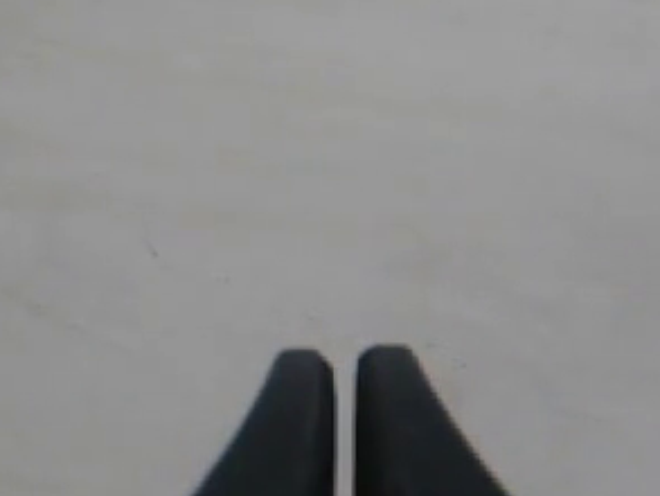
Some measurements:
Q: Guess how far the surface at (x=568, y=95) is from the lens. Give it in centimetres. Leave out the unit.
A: 48.5
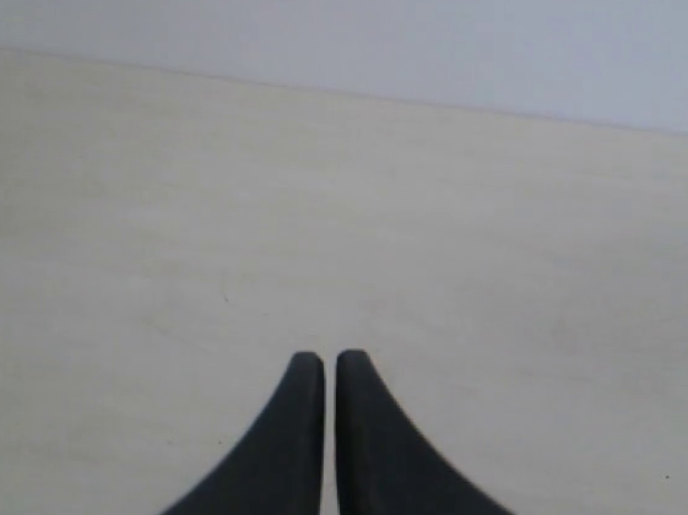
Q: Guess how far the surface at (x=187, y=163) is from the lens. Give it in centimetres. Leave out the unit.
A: 52.2
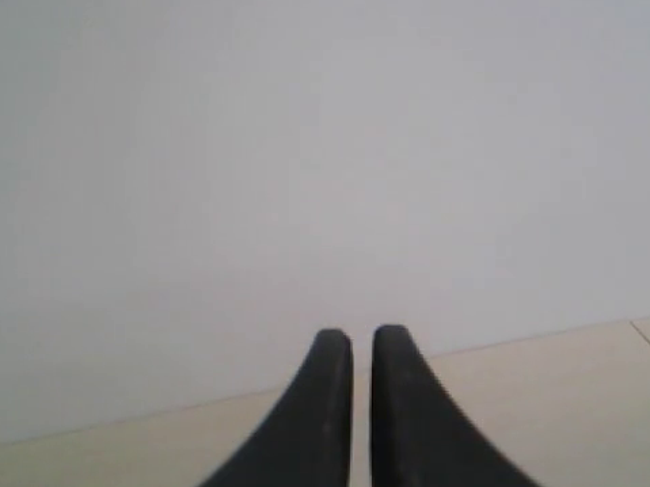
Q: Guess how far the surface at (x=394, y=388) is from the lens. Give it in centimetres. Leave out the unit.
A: 9.4
